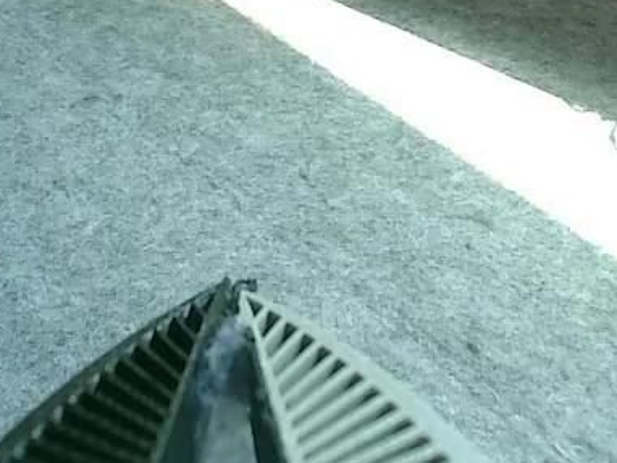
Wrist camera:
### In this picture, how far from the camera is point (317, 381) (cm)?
10.9 cm

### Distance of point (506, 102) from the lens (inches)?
14.1 in

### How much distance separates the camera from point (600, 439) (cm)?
23.4 cm

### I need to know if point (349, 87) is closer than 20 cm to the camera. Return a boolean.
false

